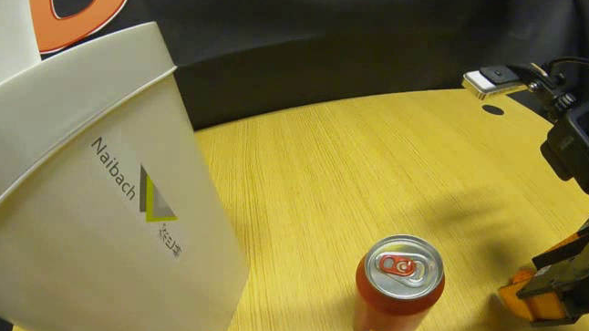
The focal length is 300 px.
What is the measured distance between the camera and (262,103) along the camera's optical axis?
0.590 metres

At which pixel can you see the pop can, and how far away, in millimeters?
[398, 283], 147 millimeters

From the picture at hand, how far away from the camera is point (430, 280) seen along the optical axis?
144 millimetres

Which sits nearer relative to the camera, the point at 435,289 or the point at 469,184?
the point at 435,289

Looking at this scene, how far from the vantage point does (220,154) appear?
52.3cm

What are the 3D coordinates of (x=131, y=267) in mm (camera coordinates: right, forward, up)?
(-93, 136, -60)

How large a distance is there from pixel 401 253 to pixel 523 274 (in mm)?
187

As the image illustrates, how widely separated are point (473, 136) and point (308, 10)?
1.272ft

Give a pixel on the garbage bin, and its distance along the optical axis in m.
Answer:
[77,225], 0.106 m

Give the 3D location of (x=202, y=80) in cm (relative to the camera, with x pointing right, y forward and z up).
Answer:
(-17.1, 52.4, 19.2)

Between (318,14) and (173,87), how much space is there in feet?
1.384

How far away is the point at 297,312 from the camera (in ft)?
0.784

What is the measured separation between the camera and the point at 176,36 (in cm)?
45.8

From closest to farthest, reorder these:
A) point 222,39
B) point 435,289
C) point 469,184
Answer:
point 435,289, point 469,184, point 222,39

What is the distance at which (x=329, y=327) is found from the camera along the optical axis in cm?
22.0

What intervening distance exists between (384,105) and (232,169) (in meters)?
0.343

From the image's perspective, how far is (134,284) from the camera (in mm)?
137

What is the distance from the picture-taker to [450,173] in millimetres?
373

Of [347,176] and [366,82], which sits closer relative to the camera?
[347,176]
